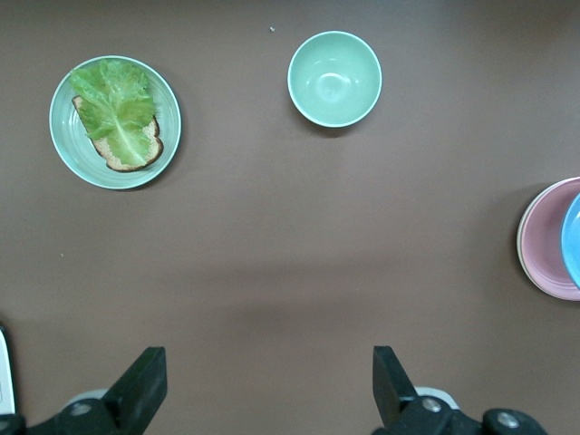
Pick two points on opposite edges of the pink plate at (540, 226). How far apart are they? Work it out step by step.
Real span: about 16.9 cm
Opposite edges: (548, 188), (548, 294)
Span in the image = 294 - 188 = 106 px
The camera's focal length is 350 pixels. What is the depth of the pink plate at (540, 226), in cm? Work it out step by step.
Distance from the camera = focal length * real span / span in the image = 350 * 16.9 / 106 = 55.8 cm
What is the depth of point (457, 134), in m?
0.56
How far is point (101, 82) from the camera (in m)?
0.52
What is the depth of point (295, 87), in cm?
52.1
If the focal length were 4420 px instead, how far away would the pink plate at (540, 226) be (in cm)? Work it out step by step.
Distance from the camera = focal length * real span / span in the image = 4420 * 16.9 / 106 = 704.7 cm
